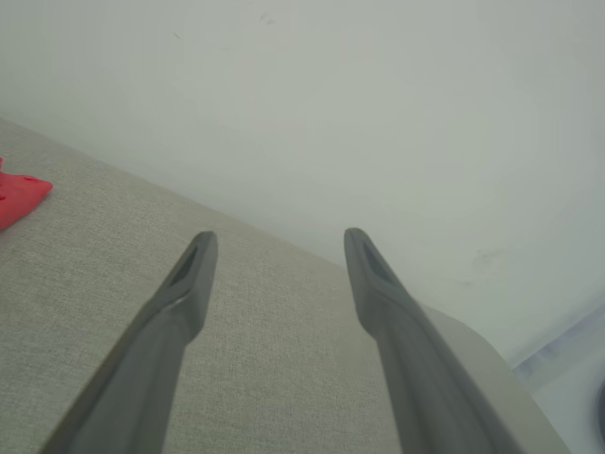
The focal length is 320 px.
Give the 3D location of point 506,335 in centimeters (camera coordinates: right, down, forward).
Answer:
(63.5, 33.8, 101.1)

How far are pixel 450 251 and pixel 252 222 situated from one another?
1.590ft

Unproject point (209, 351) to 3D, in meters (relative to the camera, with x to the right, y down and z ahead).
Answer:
(-0.075, 0.100, 0.259)

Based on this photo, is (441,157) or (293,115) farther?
(441,157)

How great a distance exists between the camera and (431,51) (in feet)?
1.794

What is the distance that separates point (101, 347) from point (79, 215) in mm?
142

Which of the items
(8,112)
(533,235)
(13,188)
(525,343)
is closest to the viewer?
(13,188)

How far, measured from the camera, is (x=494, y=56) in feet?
1.866

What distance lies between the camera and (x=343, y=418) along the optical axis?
28.4 centimetres

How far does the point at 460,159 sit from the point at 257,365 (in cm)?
59.2

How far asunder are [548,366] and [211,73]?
4.210 feet

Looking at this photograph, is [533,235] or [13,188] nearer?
[13,188]

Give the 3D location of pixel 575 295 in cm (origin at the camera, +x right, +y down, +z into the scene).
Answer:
(81.8, 20.6, 96.3)

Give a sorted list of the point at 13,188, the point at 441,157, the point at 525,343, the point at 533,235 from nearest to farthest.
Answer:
the point at 13,188 < the point at 441,157 < the point at 533,235 < the point at 525,343

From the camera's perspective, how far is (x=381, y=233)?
72.7cm

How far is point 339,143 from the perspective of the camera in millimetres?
604

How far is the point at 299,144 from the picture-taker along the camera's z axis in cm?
59.2

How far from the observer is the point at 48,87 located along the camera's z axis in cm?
48.1

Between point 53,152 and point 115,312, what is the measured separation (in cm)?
24.5

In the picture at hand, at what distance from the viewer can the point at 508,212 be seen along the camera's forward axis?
29.76 inches

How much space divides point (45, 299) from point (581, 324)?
4.405 ft

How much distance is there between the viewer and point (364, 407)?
0.308 metres

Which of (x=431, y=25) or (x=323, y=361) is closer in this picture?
(x=323, y=361)
